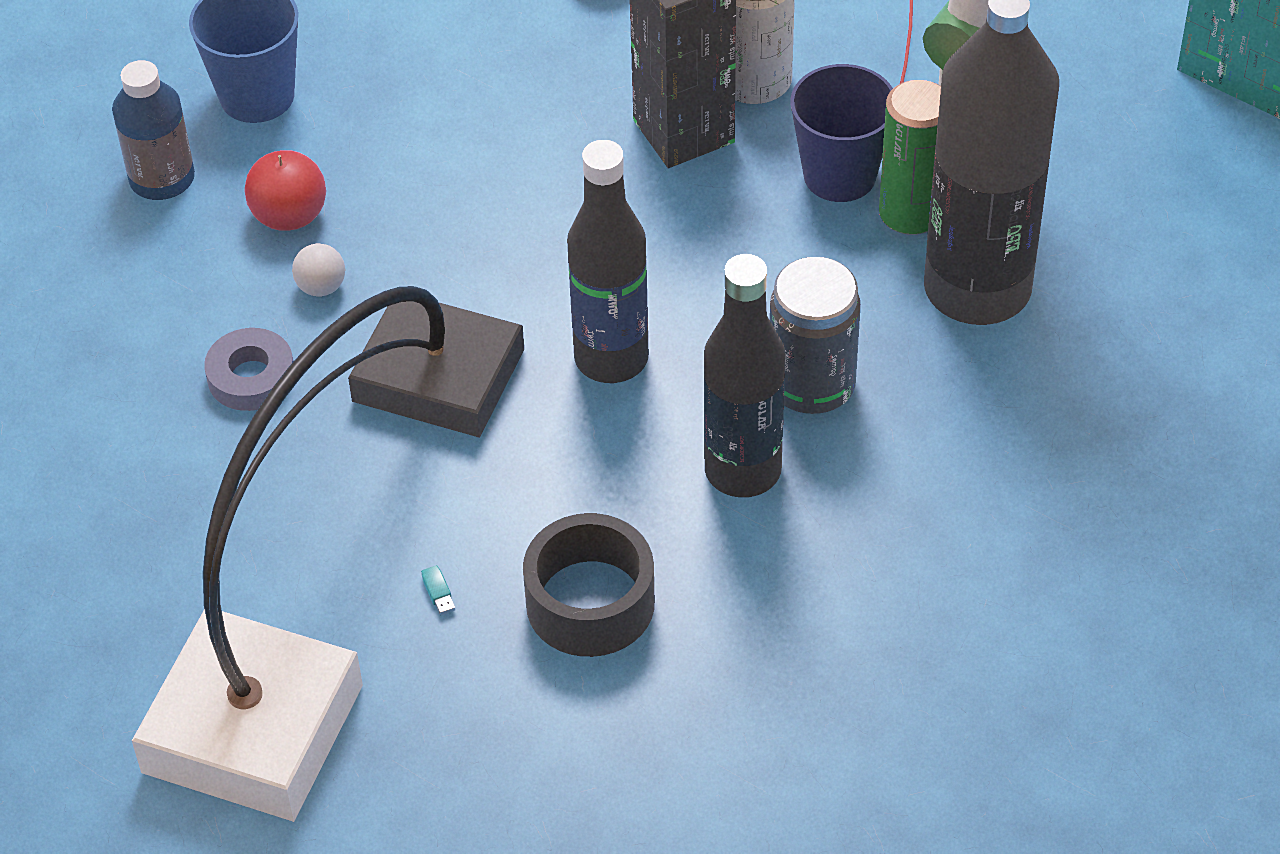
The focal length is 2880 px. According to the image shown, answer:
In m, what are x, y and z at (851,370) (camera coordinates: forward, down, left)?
(2.238, -0.044, -0.164)

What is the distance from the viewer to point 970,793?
204.8 centimetres

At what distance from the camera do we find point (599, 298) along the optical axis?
2.205m

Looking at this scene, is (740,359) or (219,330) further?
(219,330)

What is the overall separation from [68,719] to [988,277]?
2.574ft

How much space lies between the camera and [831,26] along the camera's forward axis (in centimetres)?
252.9

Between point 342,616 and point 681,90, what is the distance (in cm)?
53.3

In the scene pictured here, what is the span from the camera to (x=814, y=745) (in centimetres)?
207.5

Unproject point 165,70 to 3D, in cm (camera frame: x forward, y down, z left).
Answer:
(251.2, -31.1, 41.3)

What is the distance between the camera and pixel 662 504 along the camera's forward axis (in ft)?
7.254

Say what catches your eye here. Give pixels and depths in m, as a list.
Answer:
- can (909, 156): 2.299 m
- bottle (607, 273): 2.182 m

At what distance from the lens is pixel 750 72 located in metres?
2.435

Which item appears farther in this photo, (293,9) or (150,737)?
(293,9)

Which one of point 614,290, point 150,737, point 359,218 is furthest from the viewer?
point 359,218

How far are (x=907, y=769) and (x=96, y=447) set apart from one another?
686 mm

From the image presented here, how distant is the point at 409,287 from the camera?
2173 mm

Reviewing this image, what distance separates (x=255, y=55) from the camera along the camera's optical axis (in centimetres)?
239.0

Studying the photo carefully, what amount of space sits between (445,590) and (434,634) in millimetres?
35
